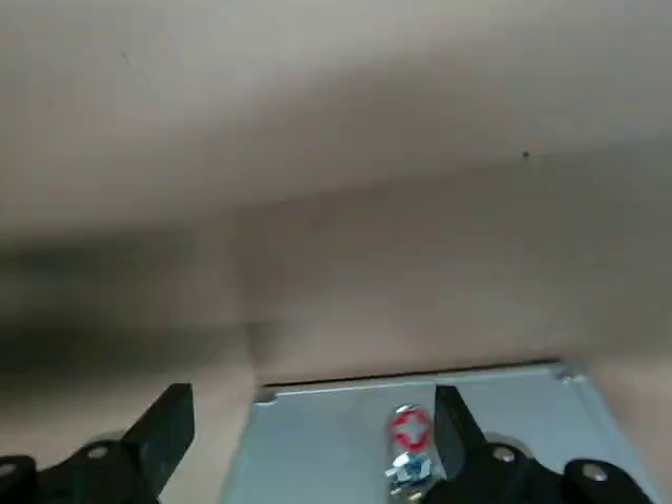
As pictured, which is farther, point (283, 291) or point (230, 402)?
point (230, 402)

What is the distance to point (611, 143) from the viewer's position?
224 millimetres

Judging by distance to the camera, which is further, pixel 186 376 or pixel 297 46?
pixel 186 376

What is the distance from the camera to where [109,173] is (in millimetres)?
259

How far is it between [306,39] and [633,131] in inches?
7.17

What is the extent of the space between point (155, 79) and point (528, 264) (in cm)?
25.0

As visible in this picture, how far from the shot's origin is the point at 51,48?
8.93 inches

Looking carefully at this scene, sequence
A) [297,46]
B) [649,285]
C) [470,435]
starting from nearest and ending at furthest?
[470,435] < [297,46] < [649,285]

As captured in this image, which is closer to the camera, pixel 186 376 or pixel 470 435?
pixel 470 435

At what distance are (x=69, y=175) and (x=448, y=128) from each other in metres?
0.236

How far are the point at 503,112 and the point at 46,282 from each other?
0.332m

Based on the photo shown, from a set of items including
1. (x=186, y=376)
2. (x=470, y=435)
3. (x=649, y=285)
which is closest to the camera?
(x=470, y=435)

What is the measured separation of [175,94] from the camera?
0.763 ft

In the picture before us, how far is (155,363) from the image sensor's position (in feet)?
1.092

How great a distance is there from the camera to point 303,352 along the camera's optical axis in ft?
1.027

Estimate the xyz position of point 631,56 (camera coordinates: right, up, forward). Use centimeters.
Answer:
(14.8, 9.8, 20.4)

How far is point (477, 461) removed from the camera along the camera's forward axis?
0.092 meters

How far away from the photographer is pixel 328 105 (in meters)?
0.228

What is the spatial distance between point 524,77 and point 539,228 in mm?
89

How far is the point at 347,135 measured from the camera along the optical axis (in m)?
0.235

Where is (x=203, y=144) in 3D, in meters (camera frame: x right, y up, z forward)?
(-0.079, 0.064, 0.245)

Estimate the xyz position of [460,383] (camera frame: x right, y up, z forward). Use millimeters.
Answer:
(89, -94, 290)

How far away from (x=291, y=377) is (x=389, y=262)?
0.427 feet
